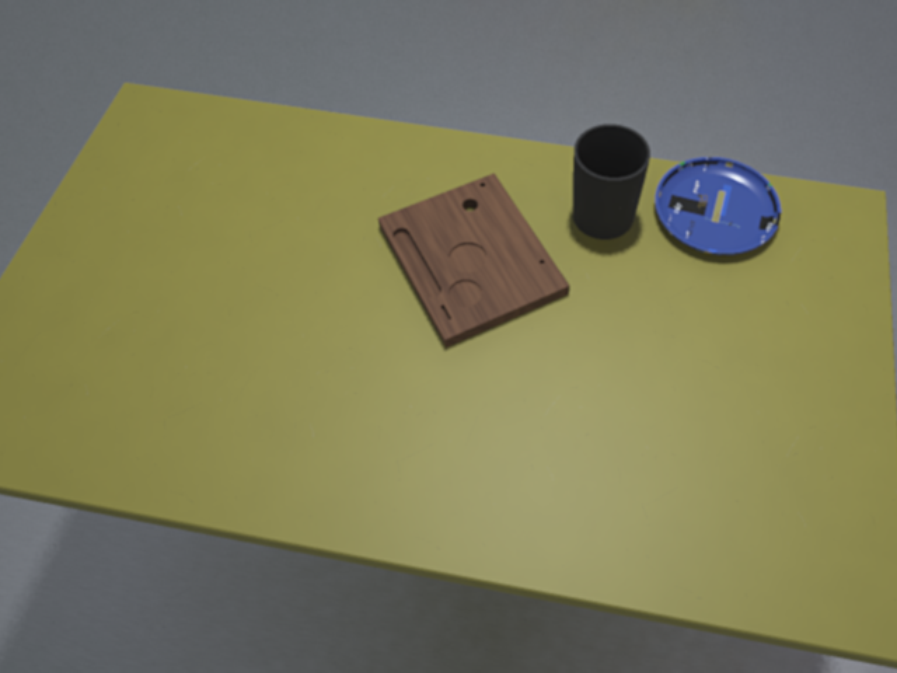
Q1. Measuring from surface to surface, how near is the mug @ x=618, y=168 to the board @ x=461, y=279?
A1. 6.2 cm

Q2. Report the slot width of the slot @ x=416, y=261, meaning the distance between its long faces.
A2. 2.2 cm

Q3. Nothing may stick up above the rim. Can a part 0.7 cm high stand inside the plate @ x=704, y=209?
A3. Yes

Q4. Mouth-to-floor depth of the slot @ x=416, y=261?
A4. 0.9 cm

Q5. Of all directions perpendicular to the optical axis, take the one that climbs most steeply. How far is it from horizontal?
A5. 32°

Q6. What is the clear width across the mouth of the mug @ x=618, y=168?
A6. 8.7 cm

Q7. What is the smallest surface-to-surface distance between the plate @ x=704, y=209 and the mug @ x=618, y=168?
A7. 2.6 cm

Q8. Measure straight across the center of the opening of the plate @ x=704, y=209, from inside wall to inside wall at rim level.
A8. 16.0 cm

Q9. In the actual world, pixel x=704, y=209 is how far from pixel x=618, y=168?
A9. 13.2 cm

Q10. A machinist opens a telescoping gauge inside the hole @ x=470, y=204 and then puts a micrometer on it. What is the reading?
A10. 2.2 cm

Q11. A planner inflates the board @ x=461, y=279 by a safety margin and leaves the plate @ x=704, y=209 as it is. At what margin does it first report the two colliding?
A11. 15.9 cm

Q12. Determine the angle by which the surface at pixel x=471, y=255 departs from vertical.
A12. 90°

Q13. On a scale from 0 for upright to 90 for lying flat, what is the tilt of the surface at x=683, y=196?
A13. 90°

